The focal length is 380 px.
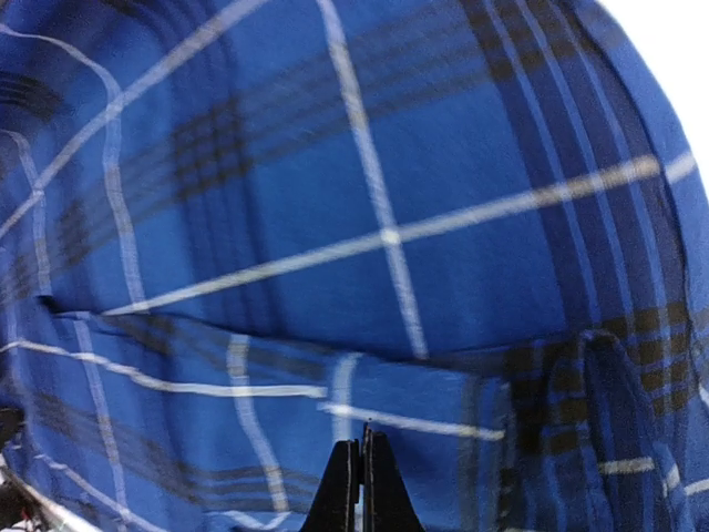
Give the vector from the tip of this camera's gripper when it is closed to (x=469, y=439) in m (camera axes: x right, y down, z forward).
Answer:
(0.036, 0.002, 0.010)

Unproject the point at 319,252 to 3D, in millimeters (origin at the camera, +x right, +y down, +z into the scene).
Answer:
(-9, -4, 128)

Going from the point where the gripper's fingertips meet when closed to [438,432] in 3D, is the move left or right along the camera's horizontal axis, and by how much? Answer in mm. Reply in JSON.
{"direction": "right", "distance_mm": 27}

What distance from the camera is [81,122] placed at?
19.1 centimetres

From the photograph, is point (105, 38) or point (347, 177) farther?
point (105, 38)

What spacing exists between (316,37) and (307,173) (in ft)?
0.170

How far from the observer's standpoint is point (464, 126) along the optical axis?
0.345ft

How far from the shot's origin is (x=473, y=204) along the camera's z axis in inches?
4.16

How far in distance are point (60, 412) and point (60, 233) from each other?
0.128 m

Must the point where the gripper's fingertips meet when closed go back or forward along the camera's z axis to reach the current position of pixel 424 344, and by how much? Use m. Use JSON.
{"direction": "forward", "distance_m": 0.022}

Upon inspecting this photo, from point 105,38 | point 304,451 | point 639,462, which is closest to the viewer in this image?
point 639,462

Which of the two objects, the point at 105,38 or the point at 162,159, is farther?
the point at 105,38

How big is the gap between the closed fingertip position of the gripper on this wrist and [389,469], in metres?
0.023

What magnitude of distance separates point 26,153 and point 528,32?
34.5 cm

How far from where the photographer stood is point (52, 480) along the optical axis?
231mm

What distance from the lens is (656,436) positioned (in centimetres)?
8.1

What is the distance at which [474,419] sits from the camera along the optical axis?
0.104 meters

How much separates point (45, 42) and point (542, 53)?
292mm

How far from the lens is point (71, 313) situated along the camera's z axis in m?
0.195

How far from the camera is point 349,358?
4.77 inches

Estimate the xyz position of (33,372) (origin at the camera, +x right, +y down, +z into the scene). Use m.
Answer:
(-0.245, 0.086, 0.221)

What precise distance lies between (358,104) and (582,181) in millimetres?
74

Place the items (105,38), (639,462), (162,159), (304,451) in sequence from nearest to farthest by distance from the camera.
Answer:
(639,462) → (304,451) → (162,159) → (105,38)

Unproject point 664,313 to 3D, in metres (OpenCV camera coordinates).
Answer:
(0.091, 0.014, 0.082)

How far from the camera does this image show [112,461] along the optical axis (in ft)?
0.596

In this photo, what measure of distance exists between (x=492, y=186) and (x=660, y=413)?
3.48 inches
